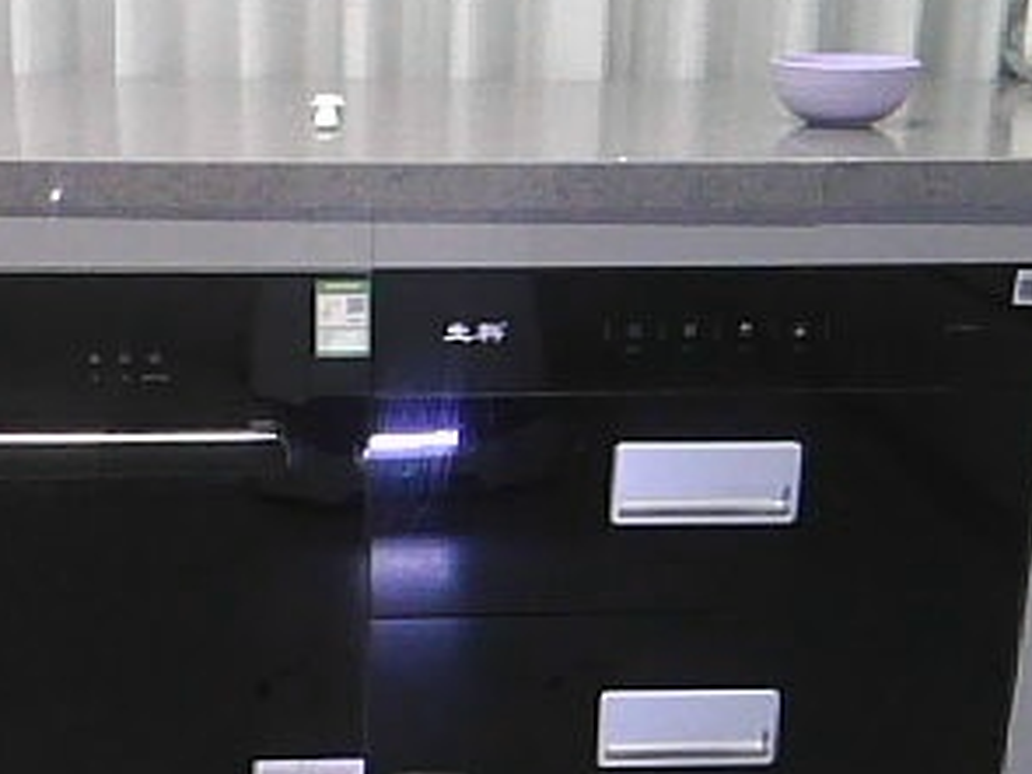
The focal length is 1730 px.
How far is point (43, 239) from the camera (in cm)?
138.5
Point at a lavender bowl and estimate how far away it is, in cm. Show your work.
Pixel: (844, 89)
Endpoints: (778, 91), (911, 91)
Apparent size = 911 - 778 = 133 px
Real size ≈ 11.4 cm
Depth = focal length · real size / apparent size = 1730 · 11.4 / 133 = 148.3 cm
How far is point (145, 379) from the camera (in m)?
1.421
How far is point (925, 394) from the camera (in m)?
1.468
